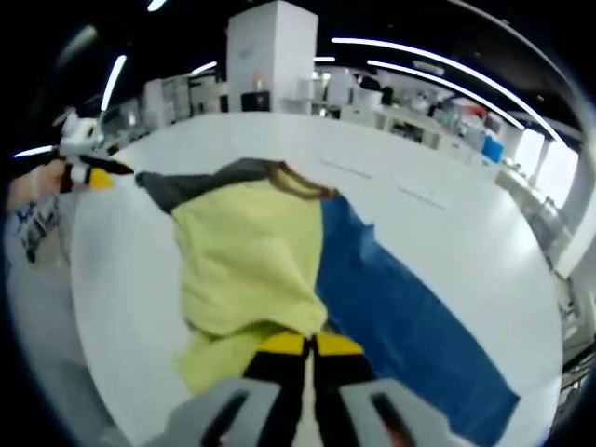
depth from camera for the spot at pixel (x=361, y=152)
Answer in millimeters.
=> Around 506mm
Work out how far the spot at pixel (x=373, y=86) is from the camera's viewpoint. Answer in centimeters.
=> Around 279cm
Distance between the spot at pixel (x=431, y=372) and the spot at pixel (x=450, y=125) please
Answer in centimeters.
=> Around 603cm
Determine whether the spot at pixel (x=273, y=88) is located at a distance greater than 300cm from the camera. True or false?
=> False
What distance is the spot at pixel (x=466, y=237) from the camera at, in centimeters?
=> Around 27cm
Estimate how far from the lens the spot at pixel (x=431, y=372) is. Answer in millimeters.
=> Around 125mm
